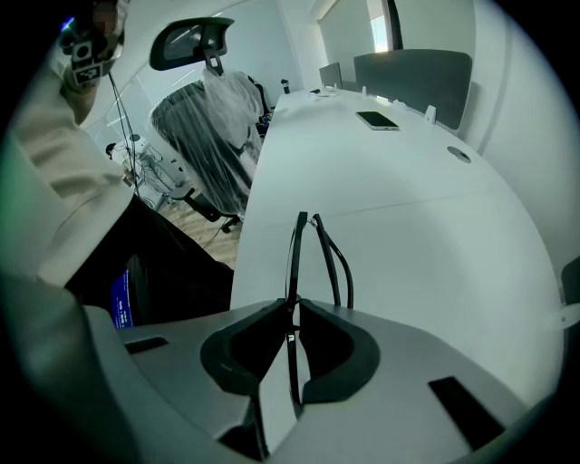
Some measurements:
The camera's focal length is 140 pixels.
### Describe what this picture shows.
A gripper holds thin black items at a long white desk in an office, with a person and a plastic-covered chair on the left.

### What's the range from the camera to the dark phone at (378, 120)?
28.5 centimetres.

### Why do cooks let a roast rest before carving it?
Resting helps the meat hold on to its juices when it is cut.

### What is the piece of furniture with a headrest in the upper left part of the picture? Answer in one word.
Chair

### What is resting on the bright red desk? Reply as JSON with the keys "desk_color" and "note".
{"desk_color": "white", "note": "The desk is white, not red, and a phone is among the things resting on it."}

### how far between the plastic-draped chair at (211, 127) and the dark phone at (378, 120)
56.5 centimetres.

